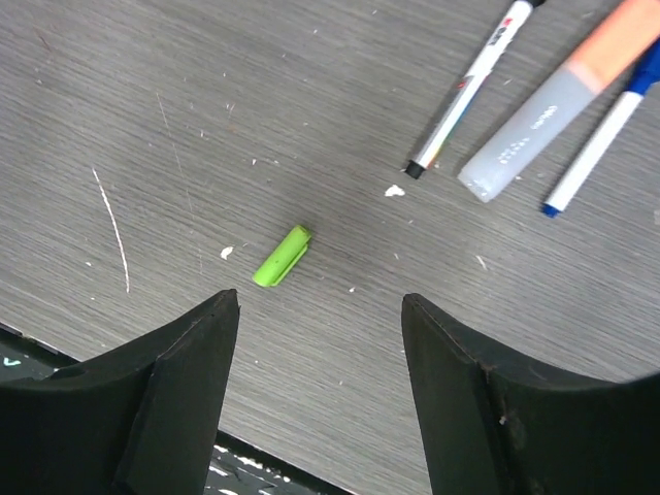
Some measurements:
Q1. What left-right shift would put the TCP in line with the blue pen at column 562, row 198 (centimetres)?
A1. right by 13 centimetres

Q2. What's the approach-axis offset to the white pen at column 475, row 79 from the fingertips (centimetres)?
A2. 12 centimetres

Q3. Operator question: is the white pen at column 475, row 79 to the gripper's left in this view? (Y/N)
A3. N

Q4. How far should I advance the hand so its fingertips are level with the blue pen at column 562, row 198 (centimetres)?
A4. 8 centimetres

